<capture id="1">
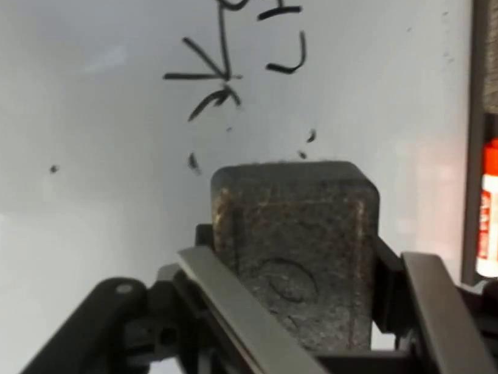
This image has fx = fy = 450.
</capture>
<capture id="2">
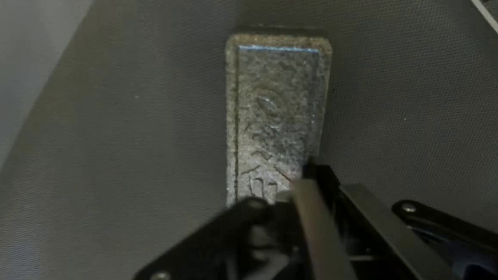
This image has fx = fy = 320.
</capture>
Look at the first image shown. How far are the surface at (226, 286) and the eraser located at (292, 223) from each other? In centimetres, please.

Roughly 3.6 centimeters.

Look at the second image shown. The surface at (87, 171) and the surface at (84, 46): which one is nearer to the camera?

The surface at (84, 46), it seems.

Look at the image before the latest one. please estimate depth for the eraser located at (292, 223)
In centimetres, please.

Depth: 13.9 centimeters.

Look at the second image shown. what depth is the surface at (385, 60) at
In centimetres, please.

Estimated at 18.7 centimeters.

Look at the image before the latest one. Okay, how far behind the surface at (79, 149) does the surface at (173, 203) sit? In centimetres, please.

3.3 centimeters more distance.

